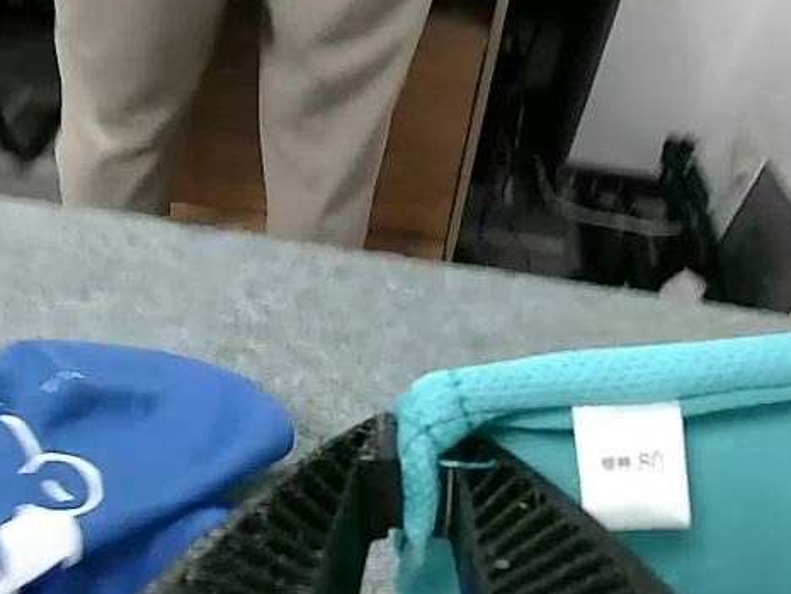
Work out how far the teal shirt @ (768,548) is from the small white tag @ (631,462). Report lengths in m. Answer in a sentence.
Going straight from the teal shirt @ (768,548) to the small white tag @ (631,462) covers 0.037m.
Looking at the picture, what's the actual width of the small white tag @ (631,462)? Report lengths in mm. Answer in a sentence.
The span of the small white tag @ (631,462) from edge to edge is 18mm.
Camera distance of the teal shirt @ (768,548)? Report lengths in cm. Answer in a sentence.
The teal shirt @ (768,548) has a depth from the camera of 14.3cm.
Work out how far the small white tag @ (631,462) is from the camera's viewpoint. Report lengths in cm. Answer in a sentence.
The range from the camera to the small white tag @ (631,462) is 12.9cm.
